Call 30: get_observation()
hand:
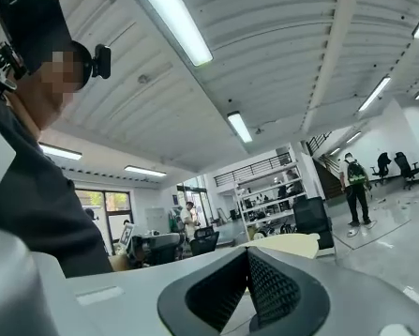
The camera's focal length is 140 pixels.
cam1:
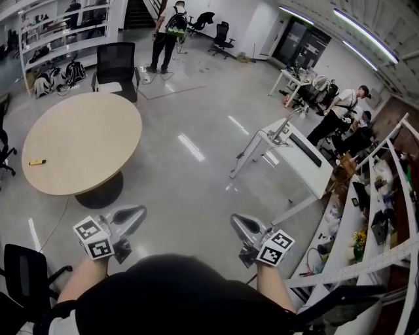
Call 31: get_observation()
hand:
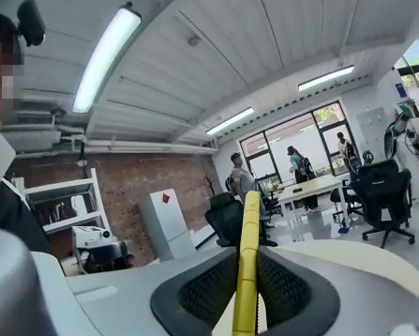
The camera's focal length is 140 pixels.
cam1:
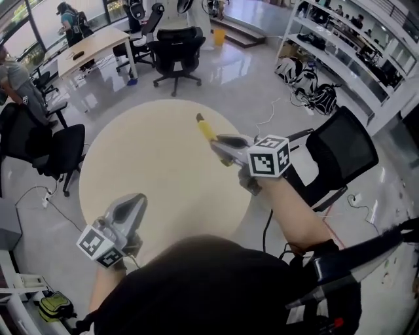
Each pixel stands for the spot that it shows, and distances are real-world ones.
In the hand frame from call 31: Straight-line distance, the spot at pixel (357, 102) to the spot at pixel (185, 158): 17.3ft.
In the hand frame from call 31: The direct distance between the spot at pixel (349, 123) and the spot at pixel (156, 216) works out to 16.9ft.
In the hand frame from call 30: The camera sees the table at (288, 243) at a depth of 3.1ft.
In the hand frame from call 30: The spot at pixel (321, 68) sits 5.1ft from the camera.
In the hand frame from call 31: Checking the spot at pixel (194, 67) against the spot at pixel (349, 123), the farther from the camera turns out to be the spot at pixel (349, 123).
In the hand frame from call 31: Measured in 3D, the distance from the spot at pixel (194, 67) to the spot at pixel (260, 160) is 11.5ft.
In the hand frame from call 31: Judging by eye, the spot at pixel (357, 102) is 7.8ft from the camera.
